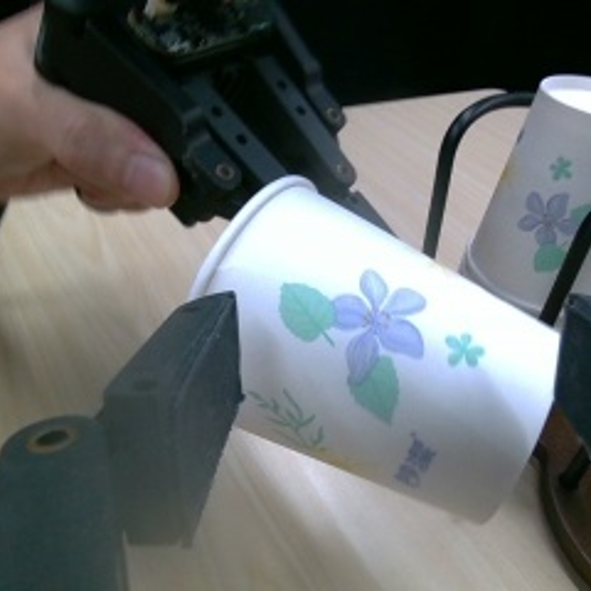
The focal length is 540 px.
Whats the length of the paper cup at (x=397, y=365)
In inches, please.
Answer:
I'd guess 3.3 in.
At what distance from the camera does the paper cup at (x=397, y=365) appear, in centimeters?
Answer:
About 12.0 cm.
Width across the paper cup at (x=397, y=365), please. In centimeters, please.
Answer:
It measures about 5.7 cm.
